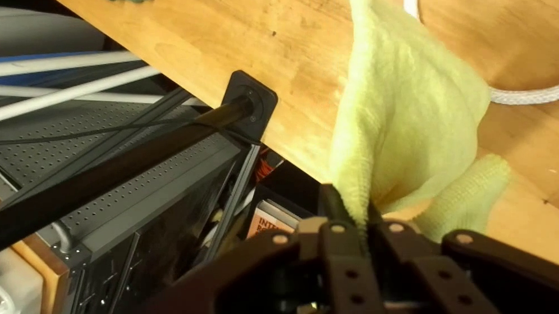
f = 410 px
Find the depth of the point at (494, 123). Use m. 0.443m
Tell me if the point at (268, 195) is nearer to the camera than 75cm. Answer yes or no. No
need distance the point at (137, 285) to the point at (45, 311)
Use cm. 51.3cm
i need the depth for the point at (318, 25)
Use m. 0.492m
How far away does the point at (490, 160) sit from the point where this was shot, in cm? 17.0cm
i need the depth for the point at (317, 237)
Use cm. 13.2cm
